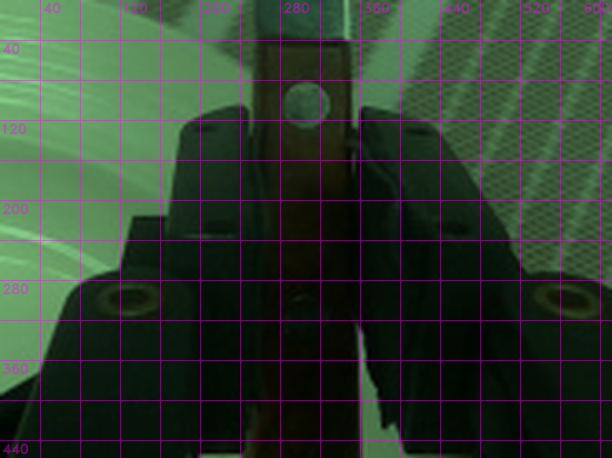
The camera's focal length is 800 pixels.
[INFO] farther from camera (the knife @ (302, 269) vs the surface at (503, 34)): surface at (503, 34)
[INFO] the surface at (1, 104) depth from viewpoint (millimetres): 155
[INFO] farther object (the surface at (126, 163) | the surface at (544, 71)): surface at (544, 71)
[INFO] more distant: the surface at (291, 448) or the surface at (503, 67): surface at (503, 67)
